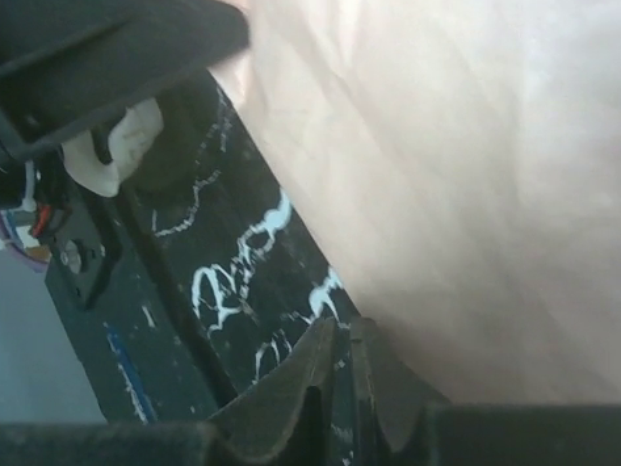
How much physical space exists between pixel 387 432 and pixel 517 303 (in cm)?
6.9

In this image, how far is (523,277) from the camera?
124 millimetres

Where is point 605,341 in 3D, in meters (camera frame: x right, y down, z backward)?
(0.063, 0.023, -0.115)

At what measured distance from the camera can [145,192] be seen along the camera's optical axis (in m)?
0.274

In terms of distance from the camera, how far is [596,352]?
0.117 meters

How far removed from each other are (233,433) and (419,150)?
89 millimetres

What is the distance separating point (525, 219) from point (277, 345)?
0.121m

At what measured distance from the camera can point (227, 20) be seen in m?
0.187

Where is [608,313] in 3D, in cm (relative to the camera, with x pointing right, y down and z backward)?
(6.2, 1.7, -11.3)

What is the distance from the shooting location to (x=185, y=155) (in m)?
0.242

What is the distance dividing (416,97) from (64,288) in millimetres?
299

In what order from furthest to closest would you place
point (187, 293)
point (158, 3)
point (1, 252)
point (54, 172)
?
point (1, 252) > point (54, 172) > point (187, 293) > point (158, 3)

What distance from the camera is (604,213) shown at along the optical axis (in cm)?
10.9

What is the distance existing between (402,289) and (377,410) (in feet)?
0.242

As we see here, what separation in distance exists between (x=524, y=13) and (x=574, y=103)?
0.022 metres

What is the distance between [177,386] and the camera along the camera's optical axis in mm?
289

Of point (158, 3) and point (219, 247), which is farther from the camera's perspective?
point (219, 247)

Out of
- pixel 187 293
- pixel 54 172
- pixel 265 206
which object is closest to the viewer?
pixel 265 206

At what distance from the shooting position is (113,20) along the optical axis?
0.577 ft

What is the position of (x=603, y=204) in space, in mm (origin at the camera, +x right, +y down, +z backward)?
(58, -6, -109)

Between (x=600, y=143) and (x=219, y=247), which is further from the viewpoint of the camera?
(x=219, y=247)

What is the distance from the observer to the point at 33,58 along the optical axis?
0.549 ft

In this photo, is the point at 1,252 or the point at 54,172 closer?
the point at 54,172
